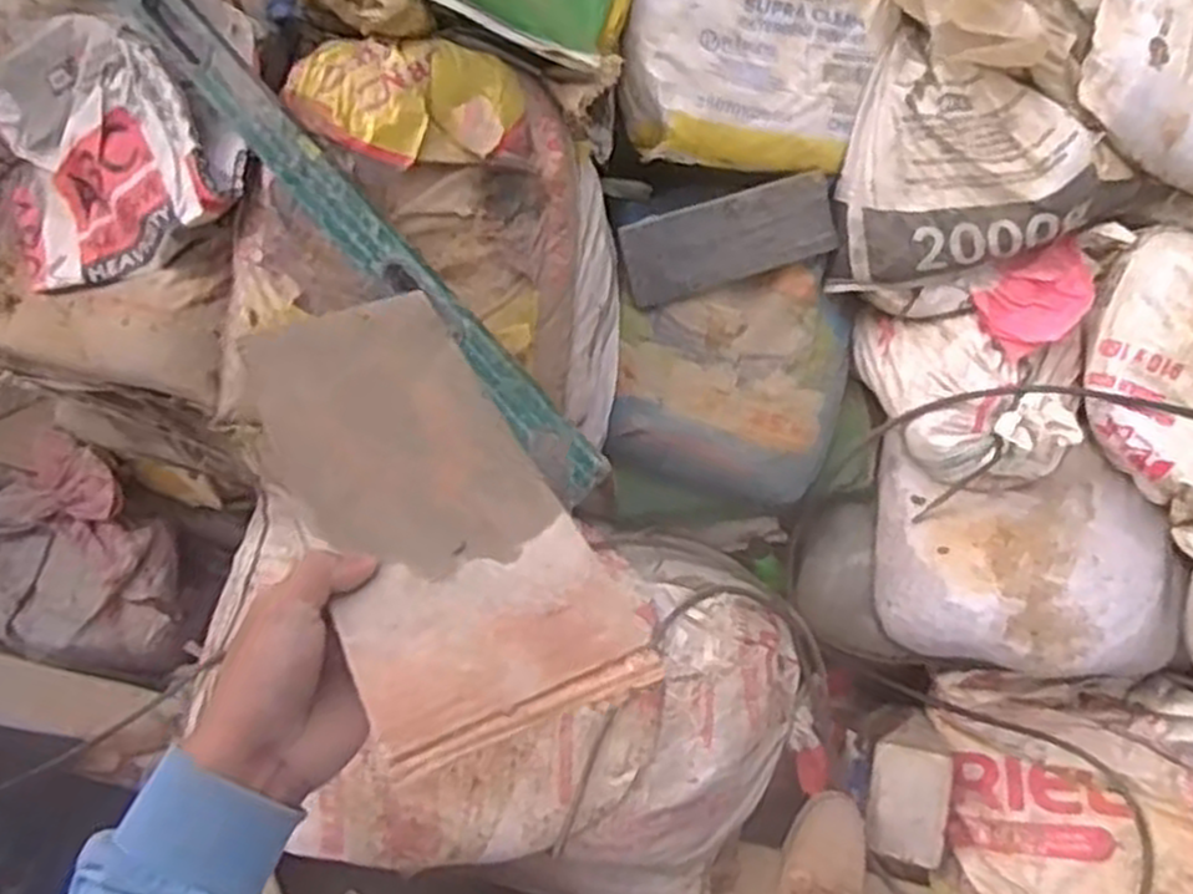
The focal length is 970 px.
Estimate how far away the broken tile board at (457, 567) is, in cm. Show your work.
Edges: (348, 307), (522, 729)
Physical size: about 25.1 cm
Apparent size = sqrt((522 - 348)^2 + (729 - 307)^2) = 456 px
Distance from the camera = focal length * physical size / apparent size = 970 * 25.1 / 456 = 53.4 cm
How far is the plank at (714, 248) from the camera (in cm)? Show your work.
Edges: (624, 270), (830, 209)
Physical size: about 27.8 cm
Apparent size = sqrt((830 - 624)^2 + (270 - 209)^2) = 215 px
Distance from the camera = focal length * physical size / apparent size = 970 * 27.8 / 215 = 125.4 cm
